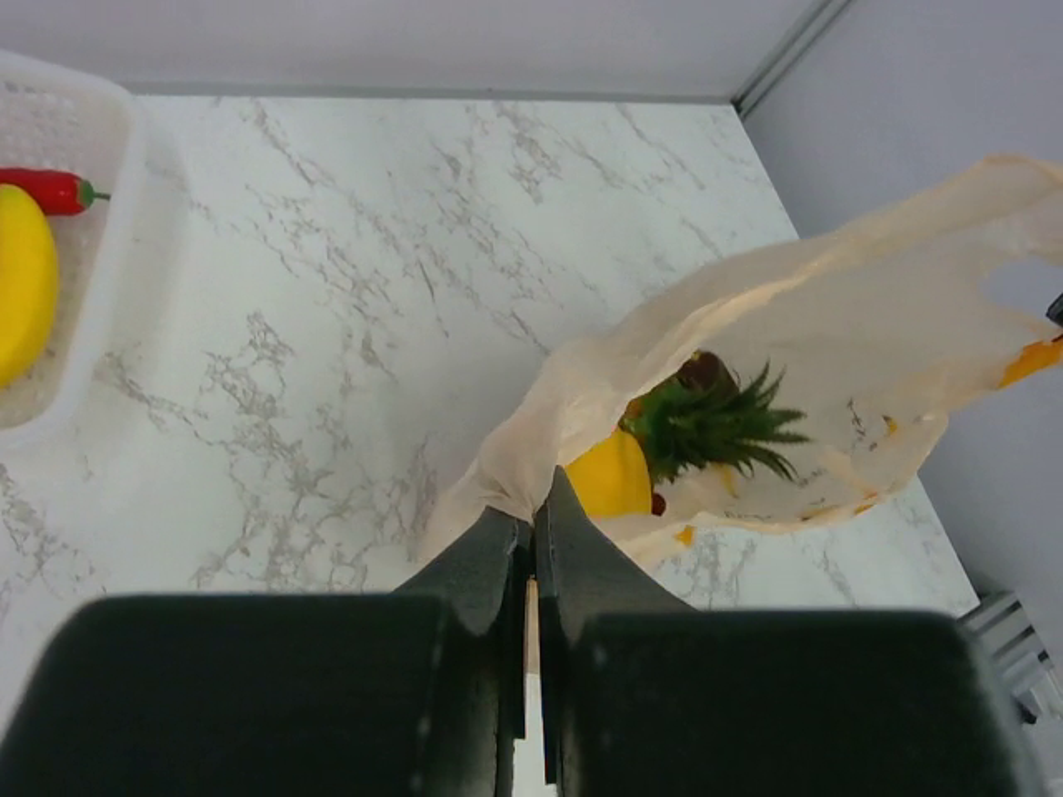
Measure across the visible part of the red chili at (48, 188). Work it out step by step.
Actual size ≈ 3.1 cm
Edges: (47, 215), (49, 170)
Apparent size = √((49 − 47)² + (215 − 170)²) = 45 px
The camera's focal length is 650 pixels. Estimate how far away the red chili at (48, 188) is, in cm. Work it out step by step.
Distance from the camera = focal length × actual size ÷ apparent size = 650 × 3.1 ÷ 45 = 44.8 cm
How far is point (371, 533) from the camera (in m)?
0.50
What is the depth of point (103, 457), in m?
0.45
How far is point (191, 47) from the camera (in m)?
0.56
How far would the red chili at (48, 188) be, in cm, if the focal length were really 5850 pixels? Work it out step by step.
Distance from the camera = focal length × actual size ÷ apparent size = 5850 × 3.1 ÷ 45 = 403.0 cm
